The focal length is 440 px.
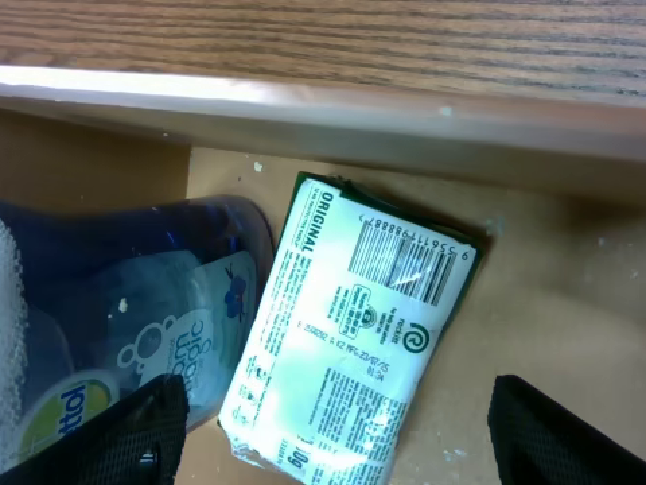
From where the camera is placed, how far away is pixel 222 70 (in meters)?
0.17

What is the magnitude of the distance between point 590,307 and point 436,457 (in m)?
0.07

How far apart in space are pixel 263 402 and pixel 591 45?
0.14 m

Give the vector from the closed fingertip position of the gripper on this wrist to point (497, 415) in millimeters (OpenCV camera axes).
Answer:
(35, 2, -4)

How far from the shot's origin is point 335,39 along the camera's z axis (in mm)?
154

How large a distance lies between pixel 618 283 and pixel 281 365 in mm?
102

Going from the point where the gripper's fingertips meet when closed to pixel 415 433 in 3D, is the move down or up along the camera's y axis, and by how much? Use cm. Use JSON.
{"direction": "down", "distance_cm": 3.2}

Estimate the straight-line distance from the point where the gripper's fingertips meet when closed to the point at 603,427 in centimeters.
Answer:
9.1

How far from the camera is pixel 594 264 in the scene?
12.6 cm

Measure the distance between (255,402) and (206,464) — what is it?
0.07m

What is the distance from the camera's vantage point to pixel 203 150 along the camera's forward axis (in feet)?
0.59

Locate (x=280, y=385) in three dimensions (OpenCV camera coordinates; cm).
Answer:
(-1.3, 4.4, 13.5)

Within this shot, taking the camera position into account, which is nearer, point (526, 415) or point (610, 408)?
point (526, 415)

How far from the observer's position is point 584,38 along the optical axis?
12.3cm

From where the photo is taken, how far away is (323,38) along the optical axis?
0.511 feet

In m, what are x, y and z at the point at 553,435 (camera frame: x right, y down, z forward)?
(0.036, 0.030, 0.068)

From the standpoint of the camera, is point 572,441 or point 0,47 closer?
point 572,441

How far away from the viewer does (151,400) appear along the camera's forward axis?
3.21 inches

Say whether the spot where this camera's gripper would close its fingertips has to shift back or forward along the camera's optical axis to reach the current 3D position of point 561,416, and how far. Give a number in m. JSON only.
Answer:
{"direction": "back", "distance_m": 0.024}

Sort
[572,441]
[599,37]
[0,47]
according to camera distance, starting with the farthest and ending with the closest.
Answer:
1. [0,47]
2. [599,37]
3. [572,441]

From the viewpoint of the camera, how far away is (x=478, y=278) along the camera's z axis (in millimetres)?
139

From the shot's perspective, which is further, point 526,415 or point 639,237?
point 639,237

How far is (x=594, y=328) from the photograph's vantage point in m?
0.13

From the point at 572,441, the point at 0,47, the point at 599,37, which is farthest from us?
the point at 0,47

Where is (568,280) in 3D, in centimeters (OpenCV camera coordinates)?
(7.4, 1.2, 12.9)

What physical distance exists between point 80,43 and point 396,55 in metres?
0.15
